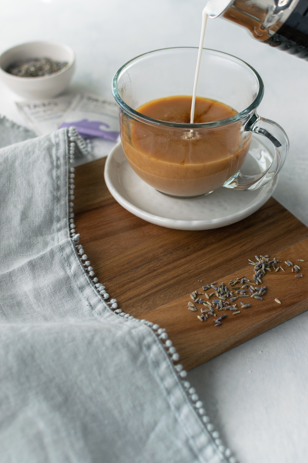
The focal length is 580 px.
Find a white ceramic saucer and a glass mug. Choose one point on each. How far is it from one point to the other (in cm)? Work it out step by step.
White ceramic saucer: at (190, 207), depth ≈ 45.1 cm
Glass mug: at (198, 141), depth ≈ 39.7 cm
Gap across the image ≈ 4.3 cm
Depth gap = 45.1 − 39.7 = 5.4 cm
Distance = √(gap across the image² + depth gap²) = √(4.3² + 5.4²) = 6.9 cm
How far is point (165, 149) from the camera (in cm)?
40.5
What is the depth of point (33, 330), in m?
0.35
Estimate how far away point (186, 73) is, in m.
0.49
